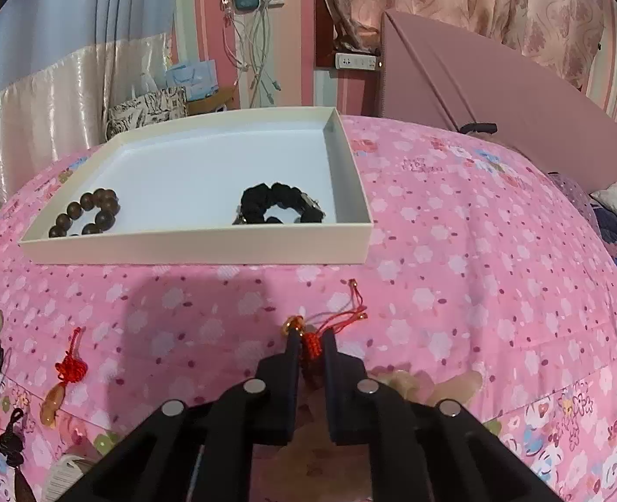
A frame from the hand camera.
| greater camera distance (the pink board at column 504, row 110, the shallow white box at column 195, row 248) | The pink board |
| depth reading for the spot at column 432, row 378 | 116 millimeters |
| the spot at column 109, row 310 depth estimate | 142 millimeters |
| distant one of the spot at column 526, row 305, the spot at column 391, row 77 | The spot at column 391, row 77 |
| range to the spot at column 451, row 262 | 169 millimeters |
